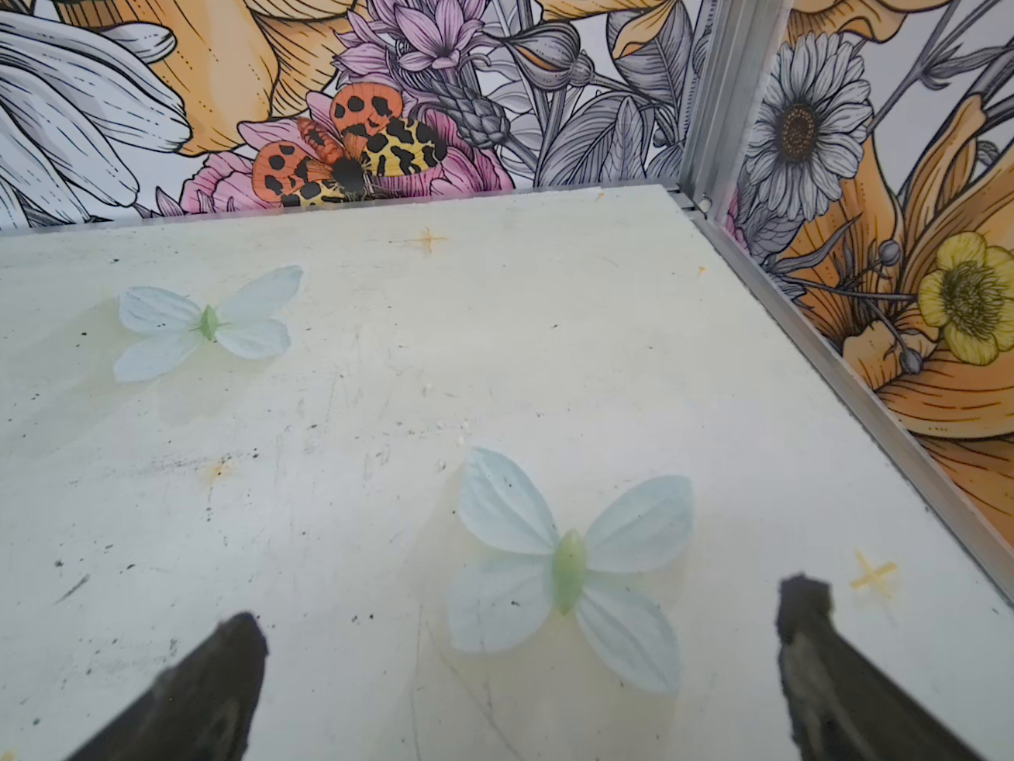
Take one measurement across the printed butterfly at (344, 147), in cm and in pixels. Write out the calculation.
True size ≈ 13.4 cm
Endpoints: (254, 190), (407, 118)
Size in pixels = √((407 − 254)² + (190 − 118)²) = 169 px
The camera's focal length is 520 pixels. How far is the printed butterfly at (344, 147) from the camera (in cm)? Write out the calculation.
Distance from the camera = focal length × true size / size in pixels = 520 × 13.4 / 169 = 41.2 cm
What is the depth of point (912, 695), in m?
0.181
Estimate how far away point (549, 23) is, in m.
0.387
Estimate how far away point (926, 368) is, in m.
0.308
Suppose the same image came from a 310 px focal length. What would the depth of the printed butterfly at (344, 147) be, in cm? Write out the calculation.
Distance from the camera = focal length × true size / size in pixels = 310 × 13.4 / 169 = 24.6 cm
